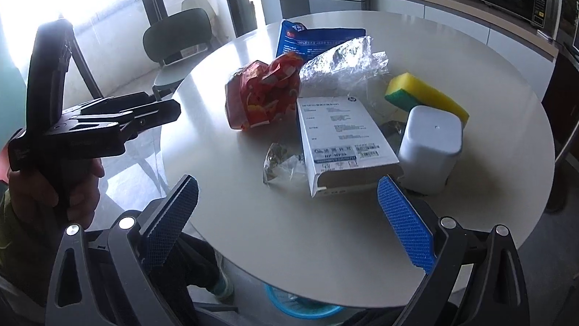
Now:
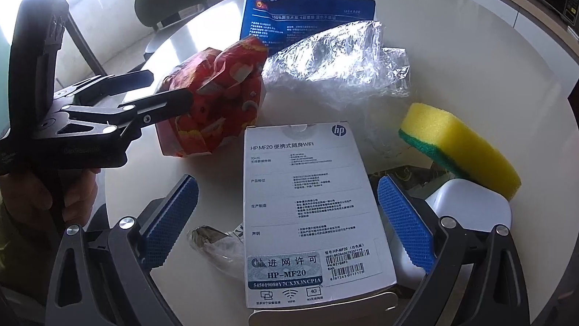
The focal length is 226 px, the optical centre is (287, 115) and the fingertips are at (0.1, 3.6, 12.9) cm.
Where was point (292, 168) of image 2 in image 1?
[329, 113]
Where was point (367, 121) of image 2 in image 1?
[368, 94]
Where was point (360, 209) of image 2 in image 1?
[370, 129]
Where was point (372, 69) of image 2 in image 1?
[368, 61]
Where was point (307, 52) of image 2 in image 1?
[329, 57]
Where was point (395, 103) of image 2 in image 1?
[383, 84]
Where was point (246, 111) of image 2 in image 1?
[291, 96]
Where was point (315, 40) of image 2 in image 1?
[333, 51]
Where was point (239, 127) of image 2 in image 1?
[286, 106]
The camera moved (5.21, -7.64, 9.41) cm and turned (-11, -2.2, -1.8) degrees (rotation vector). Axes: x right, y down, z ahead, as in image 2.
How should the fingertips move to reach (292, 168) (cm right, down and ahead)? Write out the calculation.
Same point in image 1: (329, 113)
Lens distortion: small
Without the rotation = (329, 113) rotated by (11, 2.2, 1.8) degrees = (340, 70)
Disparity in y = 70 - 168 = -98 px
Pixels from centre = 70 - 115 = -45 px
Depth = (focal length * move down - pixels from centre * move ahead) / disparity = (226 * (-7.64) - (-45) * 9.41) / (-98) = (-1726.64 - (-423.45)) / (-98) = -1303.19 / (-98) = 13.3 cm
Right of the camera = (x - centre x) * depth / focal length = (292 - 287) * 13.3 / 226 = 0.3 cm
Down from the camera = (y - centre y) * depth / focal length = (168 - 115) * 13.3 / 226 = 3.1 cm
Offset = (right, down, depth) - fingertips = (0.3, 3.1, 13.3) - (0.1, 3.6, 12.9) = (0.2, -0.5, 0.4) cm
Is that point where the fingertips would close? maybe
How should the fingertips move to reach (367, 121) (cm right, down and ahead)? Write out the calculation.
Same point in image 1: (368, 94)
Lens distortion: small
Without the rotation = (368, 94) rotated by (11, 2.2, 1.8) degrees = (383, 51)
Disparity in y = 51 - 121 = -70 px
Pixels from centre = 51 - 115 = -64 px
Depth = (focal length * move down - pixels from centre * move ahead) / disparity = (226 * (-7.64) - (-64) * 9.41) / (-70) = (-1726.64 - (-602.24)) / (-70) = -1124.4 / (-70) = 16.1 cm
Right of the camera ≈ 5.9 cm
Down from the camera ≈ 0.4 cm
Offset = (right, down, depth) - fingertips = (5.9, 0.4, 16.1) - (0.1, 3.6, 12.9) = (5.8, -3.2, 3.2) cm
Is that point where the fingertips would close? no
